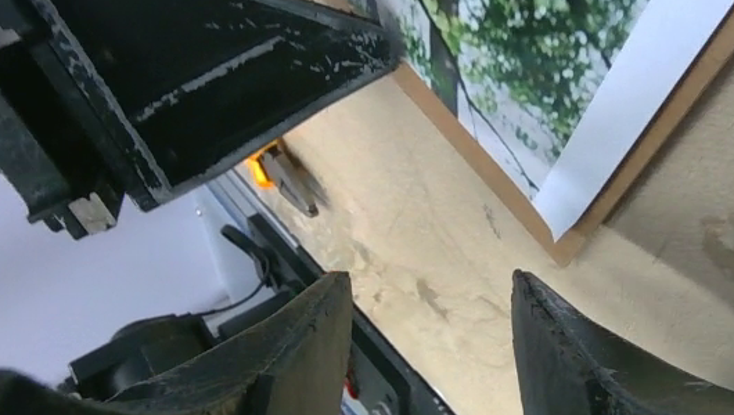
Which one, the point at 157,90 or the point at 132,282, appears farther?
the point at 132,282

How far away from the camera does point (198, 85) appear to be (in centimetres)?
16.9

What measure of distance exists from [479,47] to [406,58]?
3.9 centimetres

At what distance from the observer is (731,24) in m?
0.100

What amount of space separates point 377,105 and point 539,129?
0.093 m

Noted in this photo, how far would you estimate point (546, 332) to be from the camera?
9.8 cm

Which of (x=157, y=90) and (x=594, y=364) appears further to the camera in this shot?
(x=157, y=90)

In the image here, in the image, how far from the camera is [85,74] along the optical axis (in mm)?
150

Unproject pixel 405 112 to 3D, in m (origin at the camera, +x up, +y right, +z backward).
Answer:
(0.035, 0.014, -0.218)

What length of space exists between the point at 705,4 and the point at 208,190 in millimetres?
530

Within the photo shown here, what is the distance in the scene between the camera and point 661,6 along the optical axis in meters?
0.108

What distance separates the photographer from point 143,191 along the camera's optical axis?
164 mm

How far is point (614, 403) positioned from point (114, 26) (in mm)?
146

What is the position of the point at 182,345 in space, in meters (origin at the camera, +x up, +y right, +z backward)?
(-0.083, -0.110, -0.381)

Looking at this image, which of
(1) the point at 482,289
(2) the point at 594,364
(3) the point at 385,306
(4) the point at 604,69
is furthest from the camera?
(3) the point at 385,306

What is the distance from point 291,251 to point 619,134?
33.3 cm

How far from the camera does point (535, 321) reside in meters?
0.106

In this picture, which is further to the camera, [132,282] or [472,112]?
[132,282]

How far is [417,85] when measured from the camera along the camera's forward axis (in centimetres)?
19.5

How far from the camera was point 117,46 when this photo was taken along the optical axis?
0.159 meters

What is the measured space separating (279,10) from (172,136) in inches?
1.80

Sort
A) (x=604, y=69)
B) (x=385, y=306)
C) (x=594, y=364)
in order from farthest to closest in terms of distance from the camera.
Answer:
(x=385, y=306) → (x=604, y=69) → (x=594, y=364)

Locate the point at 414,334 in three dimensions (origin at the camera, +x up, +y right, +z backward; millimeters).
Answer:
(-62, 24, -299)
